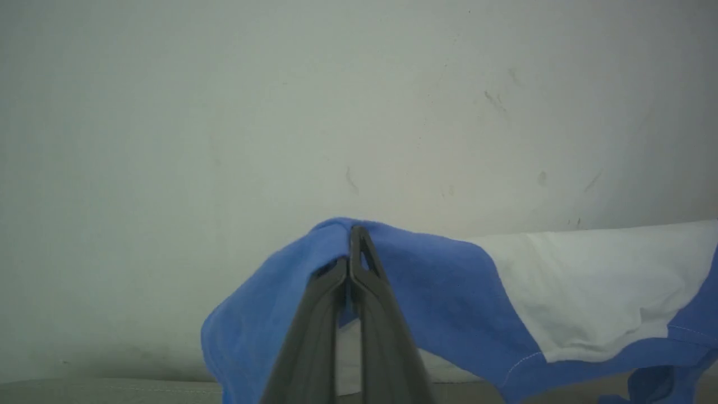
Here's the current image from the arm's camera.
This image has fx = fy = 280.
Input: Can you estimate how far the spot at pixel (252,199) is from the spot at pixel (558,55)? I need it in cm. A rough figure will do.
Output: Best guess: 31 centimetres.
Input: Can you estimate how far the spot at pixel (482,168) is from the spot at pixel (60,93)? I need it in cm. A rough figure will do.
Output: Best guess: 39 centimetres.
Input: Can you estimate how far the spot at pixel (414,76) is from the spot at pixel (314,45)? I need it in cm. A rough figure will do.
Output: Best guess: 9 centimetres.
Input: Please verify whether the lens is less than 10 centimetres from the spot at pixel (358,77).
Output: no
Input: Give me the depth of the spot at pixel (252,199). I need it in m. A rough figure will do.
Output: Around 0.28 metres.
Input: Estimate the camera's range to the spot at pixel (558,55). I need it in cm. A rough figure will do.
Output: Around 23 centimetres.
